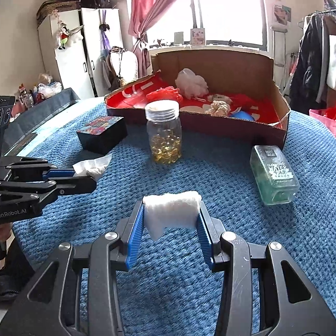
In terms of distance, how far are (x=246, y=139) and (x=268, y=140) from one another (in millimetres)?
37

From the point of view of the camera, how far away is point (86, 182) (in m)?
0.15

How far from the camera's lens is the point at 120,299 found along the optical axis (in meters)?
0.10

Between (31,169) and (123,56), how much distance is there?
2019mm

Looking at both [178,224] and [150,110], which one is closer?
[178,224]

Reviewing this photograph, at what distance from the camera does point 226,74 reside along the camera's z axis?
38.1cm

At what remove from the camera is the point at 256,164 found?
0.18m

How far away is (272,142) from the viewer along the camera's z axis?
0.20 m

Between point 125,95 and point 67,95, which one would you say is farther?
point 67,95

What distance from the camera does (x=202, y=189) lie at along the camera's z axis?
180mm

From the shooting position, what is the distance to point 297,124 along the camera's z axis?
273 millimetres

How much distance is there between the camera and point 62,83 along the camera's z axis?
4.002 feet

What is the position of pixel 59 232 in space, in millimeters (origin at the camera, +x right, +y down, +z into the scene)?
(-127, 76, 143)

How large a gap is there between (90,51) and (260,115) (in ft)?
6.22

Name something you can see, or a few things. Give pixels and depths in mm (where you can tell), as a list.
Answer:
- clear green bottle [273,174]
- cardboard box [235,64]: 349 mm
- cream scrunchie [219,107]: 257 mm
- white bath pouf [192,82]: 365 mm

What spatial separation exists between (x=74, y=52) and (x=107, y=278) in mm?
1948

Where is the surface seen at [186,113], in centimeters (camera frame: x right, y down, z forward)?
(2.9, -8.5, 24.0)

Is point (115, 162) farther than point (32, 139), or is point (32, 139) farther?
point (32, 139)
